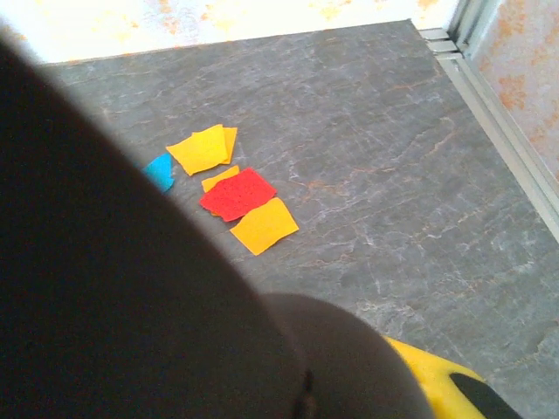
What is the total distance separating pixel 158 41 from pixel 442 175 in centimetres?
40.2

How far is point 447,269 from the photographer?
0.297 m

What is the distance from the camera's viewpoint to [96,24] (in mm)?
432

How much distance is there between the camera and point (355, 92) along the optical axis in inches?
16.38

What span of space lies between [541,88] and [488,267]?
26.1 cm

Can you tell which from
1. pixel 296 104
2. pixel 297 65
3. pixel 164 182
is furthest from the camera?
pixel 297 65

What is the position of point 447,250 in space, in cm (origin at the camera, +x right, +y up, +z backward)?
(14.9, -3.9, -30.7)

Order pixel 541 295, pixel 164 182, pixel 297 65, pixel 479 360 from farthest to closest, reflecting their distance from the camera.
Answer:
pixel 297 65 → pixel 164 182 → pixel 541 295 → pixel 479 360

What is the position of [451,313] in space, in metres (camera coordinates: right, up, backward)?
(0.138, -0.088, -0.277)

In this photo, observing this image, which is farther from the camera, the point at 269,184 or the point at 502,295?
the point at 269,184

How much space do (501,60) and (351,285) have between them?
397 mm

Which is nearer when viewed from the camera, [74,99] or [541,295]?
[541,295]

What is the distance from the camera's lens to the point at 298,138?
379 mm

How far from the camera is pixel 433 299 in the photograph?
284mm

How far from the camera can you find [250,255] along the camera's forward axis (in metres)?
0.309

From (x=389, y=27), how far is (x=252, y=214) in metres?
0.356

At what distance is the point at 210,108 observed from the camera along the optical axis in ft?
1.336

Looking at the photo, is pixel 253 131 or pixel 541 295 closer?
pixel 541 295

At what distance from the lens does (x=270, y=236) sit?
1.037 ft

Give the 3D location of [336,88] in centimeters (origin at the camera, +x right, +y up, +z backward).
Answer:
(6.6, 14.6, -42.1)

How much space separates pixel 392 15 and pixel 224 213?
386 mm

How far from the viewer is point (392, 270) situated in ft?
0.978

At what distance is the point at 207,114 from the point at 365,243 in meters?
0.235
